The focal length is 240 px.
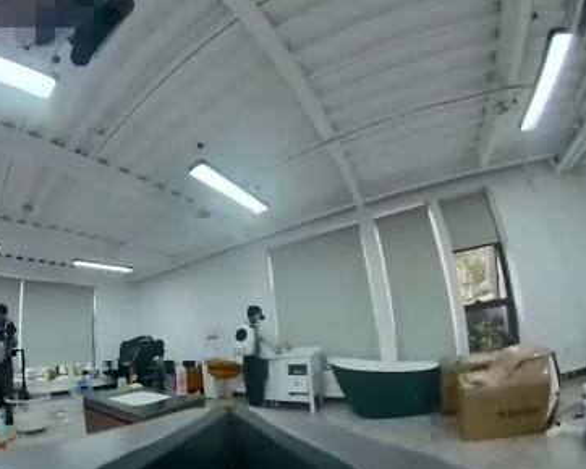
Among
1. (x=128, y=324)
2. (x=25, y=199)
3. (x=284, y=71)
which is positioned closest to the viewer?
(x=284, y=71)

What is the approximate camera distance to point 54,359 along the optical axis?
10.195ft

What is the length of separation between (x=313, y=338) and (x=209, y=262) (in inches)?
97.17

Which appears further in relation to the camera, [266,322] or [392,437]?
[266,322]

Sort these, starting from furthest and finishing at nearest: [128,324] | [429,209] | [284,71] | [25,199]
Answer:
[128,324] → [429,209] → [25,199] → [284,71]

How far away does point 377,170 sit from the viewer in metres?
3.19

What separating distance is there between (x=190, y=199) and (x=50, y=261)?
377.3 centimetres

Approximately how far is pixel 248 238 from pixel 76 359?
4775 millimetres

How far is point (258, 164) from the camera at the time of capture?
2702 millimetres

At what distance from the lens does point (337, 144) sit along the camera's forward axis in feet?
7.70

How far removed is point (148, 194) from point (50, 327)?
13.985 ft

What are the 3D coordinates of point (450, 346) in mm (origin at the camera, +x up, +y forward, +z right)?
(-1295, 2790, 2083)

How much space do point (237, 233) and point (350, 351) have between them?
2477 millimetres

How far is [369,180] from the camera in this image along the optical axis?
11.125ft

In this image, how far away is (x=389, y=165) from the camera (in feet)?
10.23

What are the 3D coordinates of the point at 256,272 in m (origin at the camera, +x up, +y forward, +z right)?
(-0.643, 4.149, -0.611)

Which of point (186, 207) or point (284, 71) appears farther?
point (186, 207)

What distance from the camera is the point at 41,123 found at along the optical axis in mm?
1318

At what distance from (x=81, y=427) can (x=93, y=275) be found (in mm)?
3871

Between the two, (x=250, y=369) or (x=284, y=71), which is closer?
(x=284, y=71)

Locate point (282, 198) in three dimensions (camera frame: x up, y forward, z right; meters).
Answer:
(0.502, 3.458, -0.136)

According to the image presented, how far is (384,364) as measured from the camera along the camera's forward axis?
2654 millimetres

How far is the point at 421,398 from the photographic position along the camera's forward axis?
2250 mm
